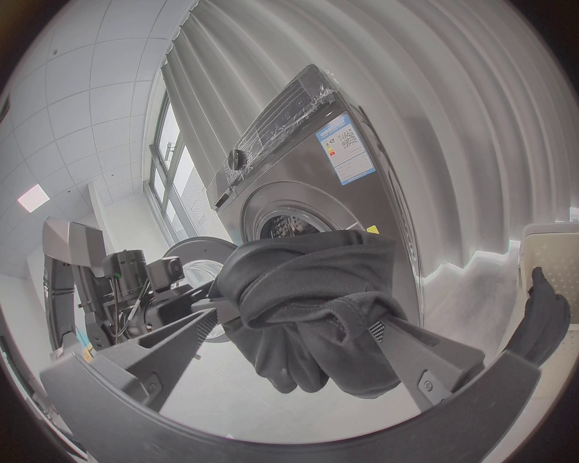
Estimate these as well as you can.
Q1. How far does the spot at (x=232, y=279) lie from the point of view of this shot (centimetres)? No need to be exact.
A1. 10cm

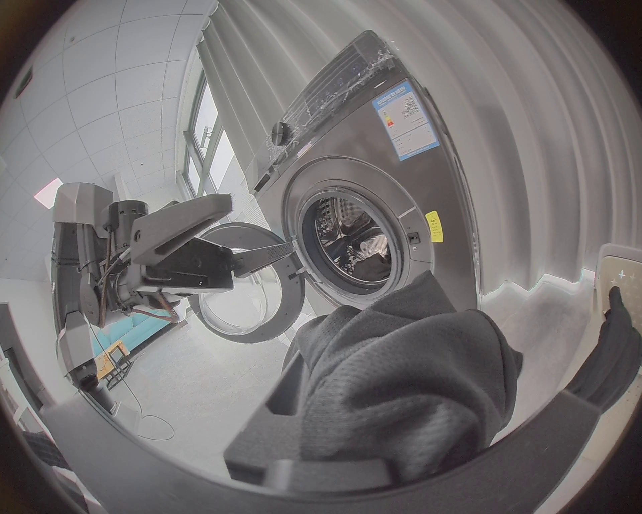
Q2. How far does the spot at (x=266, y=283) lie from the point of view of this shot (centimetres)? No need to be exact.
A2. 57cm

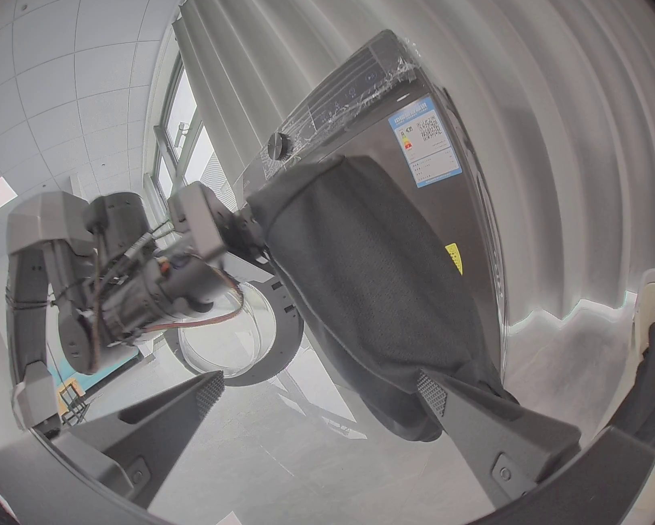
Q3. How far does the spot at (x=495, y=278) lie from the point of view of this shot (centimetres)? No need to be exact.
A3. 26cm

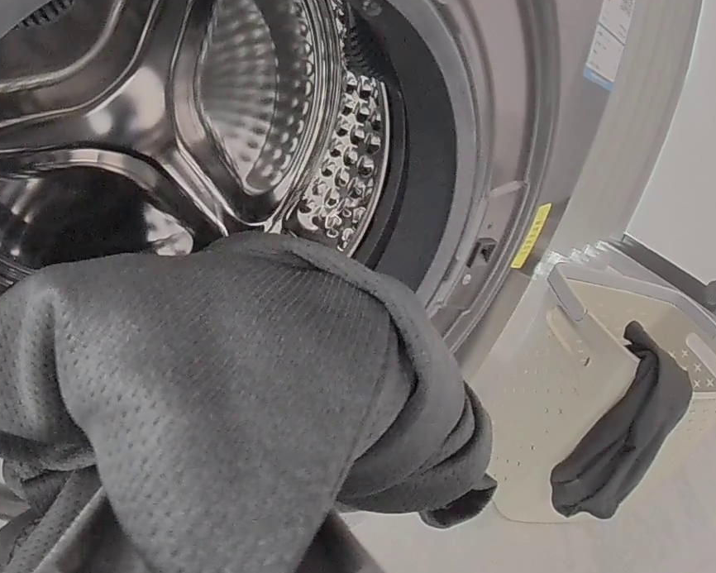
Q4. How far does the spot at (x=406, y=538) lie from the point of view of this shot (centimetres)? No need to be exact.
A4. 62cm

